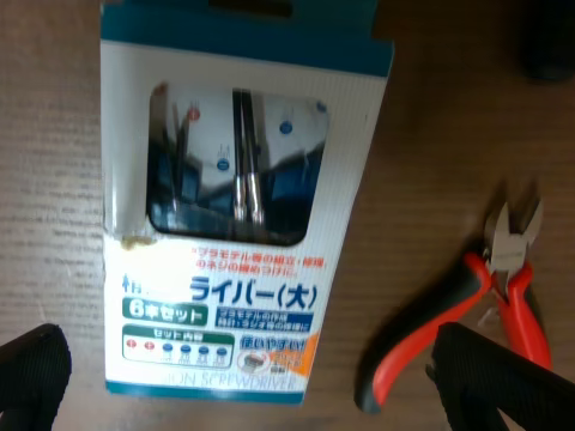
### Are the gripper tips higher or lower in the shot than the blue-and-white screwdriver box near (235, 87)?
lower

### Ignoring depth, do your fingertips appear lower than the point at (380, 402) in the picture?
no

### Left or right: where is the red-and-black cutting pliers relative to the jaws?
right

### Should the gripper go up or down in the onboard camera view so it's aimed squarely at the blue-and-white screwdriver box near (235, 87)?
up

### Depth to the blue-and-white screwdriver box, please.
approx. 4.0 inches

